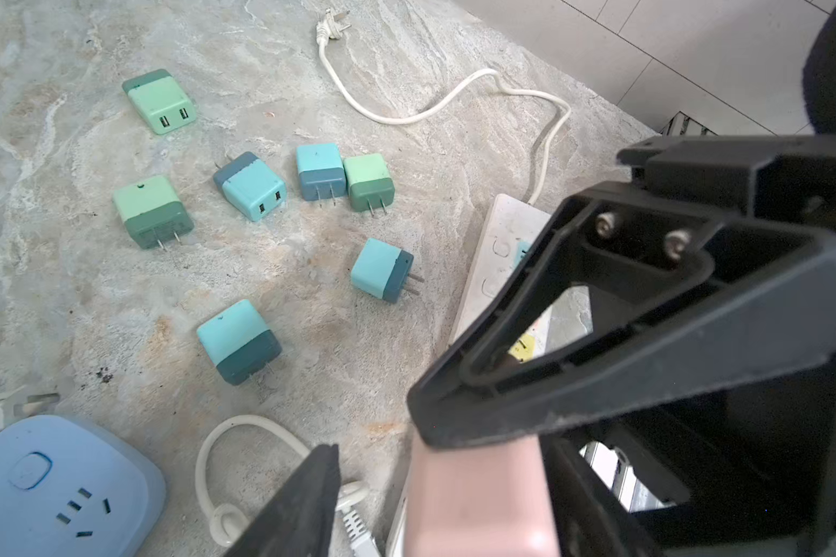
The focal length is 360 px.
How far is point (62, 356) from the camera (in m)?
0.26
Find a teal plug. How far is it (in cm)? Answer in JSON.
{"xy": [155, 93], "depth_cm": 33.6}
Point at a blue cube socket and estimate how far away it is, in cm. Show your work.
Location: (320, 164)
Edges: (318, 144), (324, 197)
Span in the image = √((324 - 318)² + (197 - 144)²) = 53 px
Physical span ≈ 4.9 cm
Depth = focal length × physical span / span in the image = 360 × 4.9 / 53 = 33.3 cm
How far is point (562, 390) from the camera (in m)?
0.07
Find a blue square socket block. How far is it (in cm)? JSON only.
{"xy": [252, 187], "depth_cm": 31.8}
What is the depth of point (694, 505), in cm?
9.4
